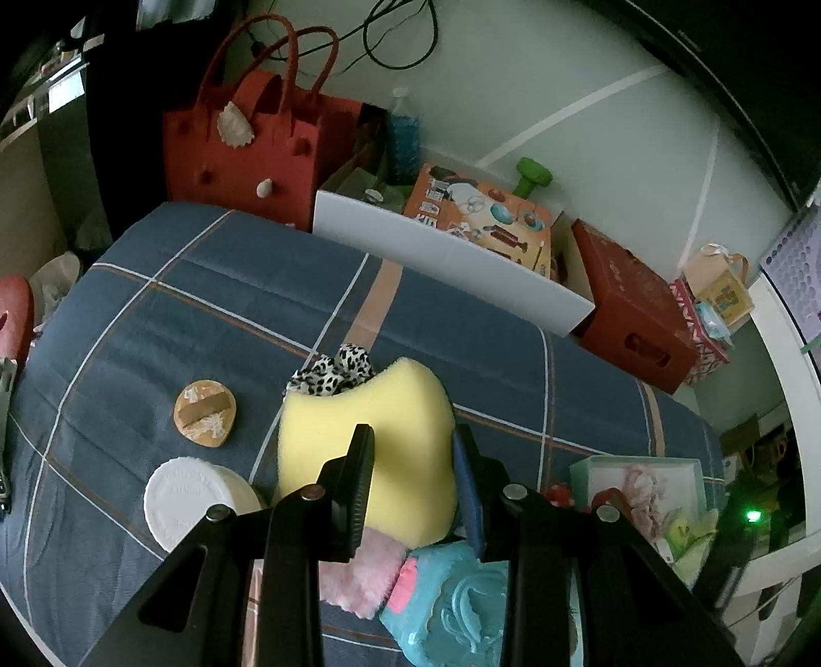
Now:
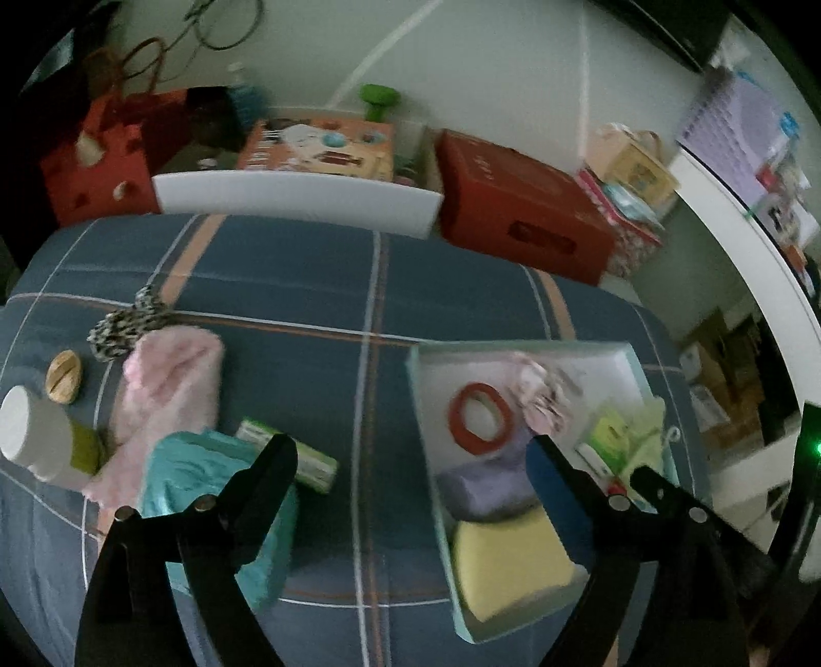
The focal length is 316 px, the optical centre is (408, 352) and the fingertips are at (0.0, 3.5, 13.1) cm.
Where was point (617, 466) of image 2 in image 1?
[677, 556]
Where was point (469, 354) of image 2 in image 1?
[609, 463]
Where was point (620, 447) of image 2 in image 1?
[682, 542]
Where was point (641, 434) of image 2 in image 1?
[698, 535]
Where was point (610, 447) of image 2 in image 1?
[676, 542]
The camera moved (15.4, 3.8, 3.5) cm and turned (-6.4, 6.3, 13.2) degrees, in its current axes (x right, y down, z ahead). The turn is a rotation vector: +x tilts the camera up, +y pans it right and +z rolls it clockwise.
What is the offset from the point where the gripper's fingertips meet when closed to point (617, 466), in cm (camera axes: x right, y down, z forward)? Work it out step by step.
In image 1: (677, 556)
Lens distortion: too large to triangulate
Depth by eye: about 24.3 cm
Right of the camera: about 20.2 cm
Down from the camera: about 11.0 cm
From the fingertips = (right, down, depth) - fingertips = (20.2, 11.0, 24.3) - (0.0, 3.5, 13.1) = (20.2, 7.5, 11.2) cm
Would the fingertips close on that exact spot? no
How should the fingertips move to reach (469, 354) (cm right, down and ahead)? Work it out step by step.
In image 1: (609, 463)
Lens distortion: too large to triangulate
Depth by eye: about 27.8 cm
Right of the camera = (x - centre x) * depth / focal length = (469 - 408) * 27.8 / 316 = 5.4 cm
Down from the camera = (y - centre y) * depth / focal length = (354 - 352) * 27.8 / 316 = 0.2 cm
From the fingertips = (right, down, depth) - fingertips = (5.4, 0.2, 27.8) - (0.0, 3.5, 13.1) = (5.4, -3.3, 14.7) cm
Would the fingertips close on that exact spot? no
